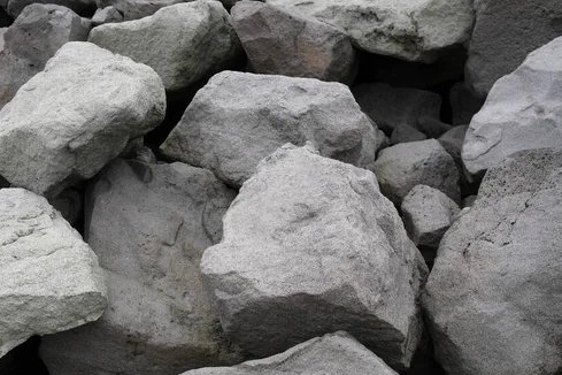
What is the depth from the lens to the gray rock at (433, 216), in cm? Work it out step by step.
Edges: (444, 193), (412, 240)
Real size across the view ≈ 18.6 cm
Size in the image = √((444 - 412)² + (240 - 193)²) = 57 px
Focal length ≈ 820 px
Distance = focal length × real size / size in the image = 820 × 18.6 / 57 = 267.6 cm
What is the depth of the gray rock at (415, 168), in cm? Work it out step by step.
Edges: (371, 169), (458, 169)
Real size across the view ≈ 30.9 cm
Size in the image = 458 - 371 = 87 px
Distance = focal length × real size / size in the image = 820 × 30.9 / 87 = 291.2 cm
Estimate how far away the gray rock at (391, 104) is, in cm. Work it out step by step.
Edges: (351, 90), (441, 105)
Real size across the view ≈ 39.1 cm
Size in the image = √((441 - 351)² + (105 - 90)²) = 91 px
Distance = focal length × real size / size in the image = 820 × 39.1 / 91 = 352.3 cm
